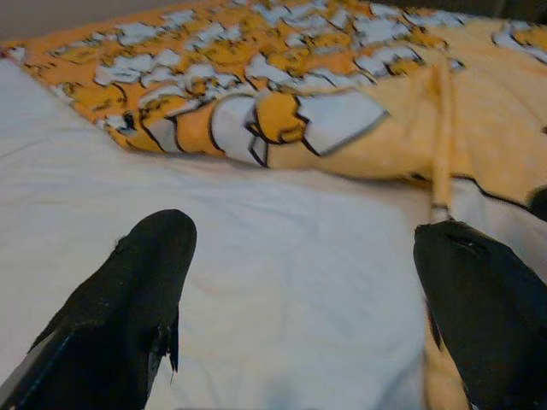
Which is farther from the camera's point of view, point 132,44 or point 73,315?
point 132,44

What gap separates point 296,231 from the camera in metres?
0.361

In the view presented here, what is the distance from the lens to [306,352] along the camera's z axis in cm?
26.9

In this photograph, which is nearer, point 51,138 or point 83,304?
point 83,304

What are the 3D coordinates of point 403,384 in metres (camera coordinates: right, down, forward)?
(0.094, 0.131, 0.258)

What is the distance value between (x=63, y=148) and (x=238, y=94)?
11.12 inches

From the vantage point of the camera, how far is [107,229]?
15.15 inches

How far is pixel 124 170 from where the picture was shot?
46.7 centimetres

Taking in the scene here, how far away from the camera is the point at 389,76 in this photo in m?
0.588

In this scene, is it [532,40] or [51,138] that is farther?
[532,40]

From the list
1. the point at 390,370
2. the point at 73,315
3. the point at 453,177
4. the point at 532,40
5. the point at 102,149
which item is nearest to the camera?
the point at 73,315

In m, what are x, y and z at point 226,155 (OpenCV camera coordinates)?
(-0.063, -0.067, 0.452)

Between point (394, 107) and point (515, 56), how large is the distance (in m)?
0.379

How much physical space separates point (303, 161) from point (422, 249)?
326 mm

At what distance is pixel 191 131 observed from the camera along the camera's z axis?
0.452 m

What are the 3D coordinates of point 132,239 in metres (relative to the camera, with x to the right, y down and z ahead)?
(-0.033, 0.007, 0.081)

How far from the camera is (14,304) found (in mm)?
319

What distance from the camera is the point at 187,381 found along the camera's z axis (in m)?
0.259

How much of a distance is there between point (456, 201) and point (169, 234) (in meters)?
0.293

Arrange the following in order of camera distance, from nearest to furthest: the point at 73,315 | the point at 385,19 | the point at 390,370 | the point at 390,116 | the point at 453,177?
the point at 73,315 → the point at 390,370 → the point at 453,177 → the point at 390,116 → the point at 385,19

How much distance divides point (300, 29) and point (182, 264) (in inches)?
35.36

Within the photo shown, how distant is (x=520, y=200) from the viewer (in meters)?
0.314

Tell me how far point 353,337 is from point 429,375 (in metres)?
0.059
